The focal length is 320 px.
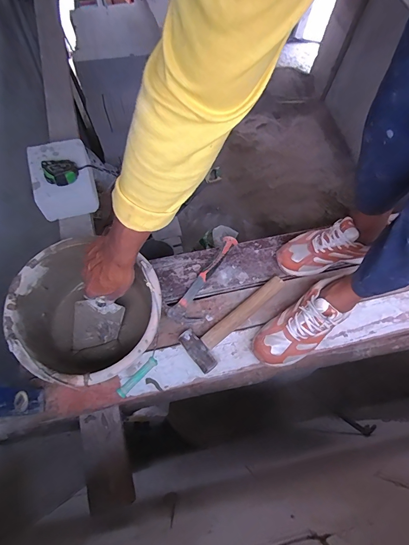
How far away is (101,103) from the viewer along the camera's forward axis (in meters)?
1.944

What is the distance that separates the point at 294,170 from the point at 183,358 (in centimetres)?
209.5

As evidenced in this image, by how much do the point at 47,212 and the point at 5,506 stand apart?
705mm

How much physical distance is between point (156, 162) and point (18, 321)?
1.433 feet

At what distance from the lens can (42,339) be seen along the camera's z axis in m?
0.652

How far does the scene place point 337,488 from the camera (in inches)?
24.01

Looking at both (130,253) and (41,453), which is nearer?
(130,253)

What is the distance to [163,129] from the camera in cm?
32.3

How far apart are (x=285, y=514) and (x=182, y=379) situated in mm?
309

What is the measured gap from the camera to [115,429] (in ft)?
2.398

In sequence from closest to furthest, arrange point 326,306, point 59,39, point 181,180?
point 181,180, point 326,306, point 59,39

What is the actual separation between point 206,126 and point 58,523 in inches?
37.40

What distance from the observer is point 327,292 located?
2.217ft

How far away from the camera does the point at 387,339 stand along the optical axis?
877 mm

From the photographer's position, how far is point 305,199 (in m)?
2.301

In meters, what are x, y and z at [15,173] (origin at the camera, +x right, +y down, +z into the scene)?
(-0.846, -0.443, 1.431)

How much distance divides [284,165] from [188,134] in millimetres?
2262

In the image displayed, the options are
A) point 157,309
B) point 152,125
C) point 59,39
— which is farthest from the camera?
point 59,39

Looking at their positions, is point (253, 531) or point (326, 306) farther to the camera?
point (326, 306)

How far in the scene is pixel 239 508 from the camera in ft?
2.041

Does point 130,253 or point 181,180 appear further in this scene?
point 130,253

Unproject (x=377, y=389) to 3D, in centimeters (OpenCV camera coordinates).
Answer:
(94.6, 64.1, 175.1)

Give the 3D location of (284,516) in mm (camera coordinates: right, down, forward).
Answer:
(134, 410, 537)
